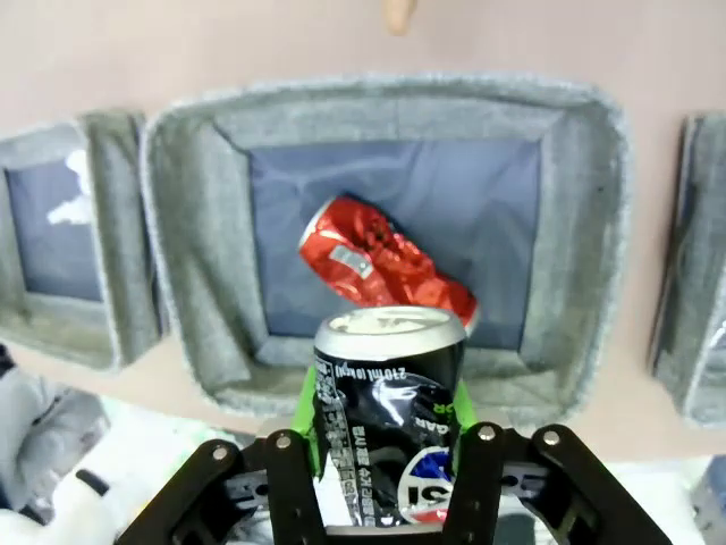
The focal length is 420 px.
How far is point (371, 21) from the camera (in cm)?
25.4
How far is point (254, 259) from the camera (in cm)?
32.3
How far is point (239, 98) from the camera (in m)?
0.213
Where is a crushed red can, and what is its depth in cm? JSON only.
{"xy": [374, 267], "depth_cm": 26.5}
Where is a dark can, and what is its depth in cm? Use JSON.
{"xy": [387, 360], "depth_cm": 11.2}
